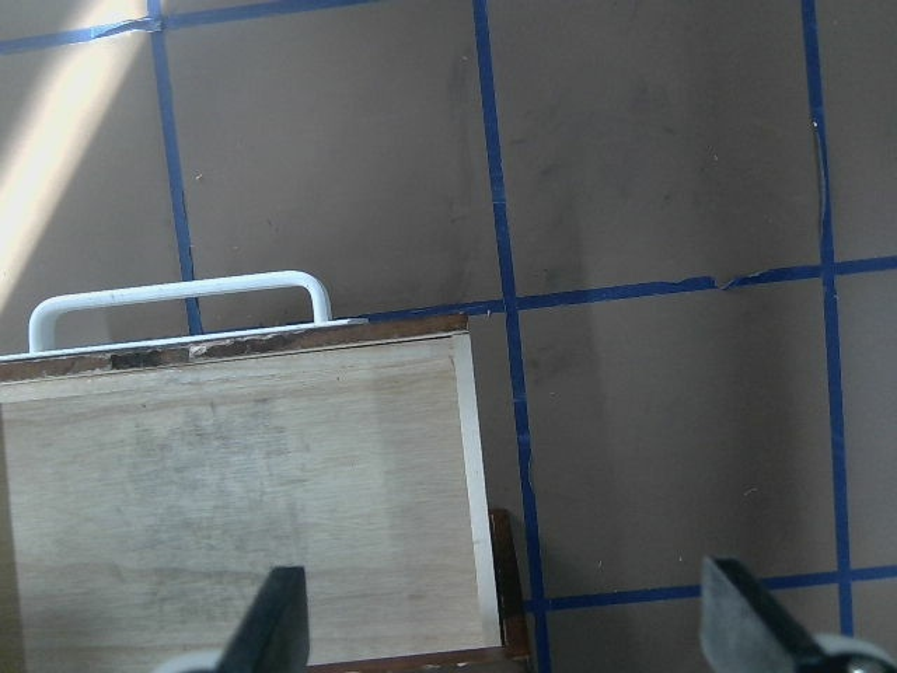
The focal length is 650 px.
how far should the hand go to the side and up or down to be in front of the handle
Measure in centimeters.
left 23.8, then up 4.4

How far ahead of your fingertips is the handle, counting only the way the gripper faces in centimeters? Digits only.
19.9

